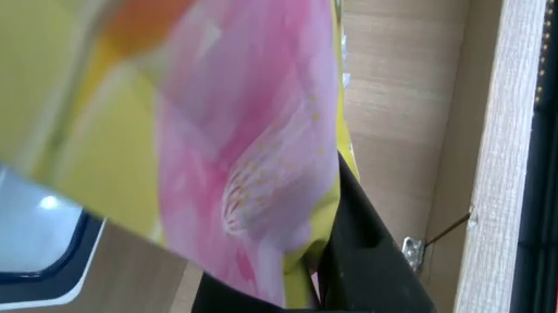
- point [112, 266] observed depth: 27.9 centimetres.
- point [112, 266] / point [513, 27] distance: 34.8 centimetres.
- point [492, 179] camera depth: 22.7 centimetres.
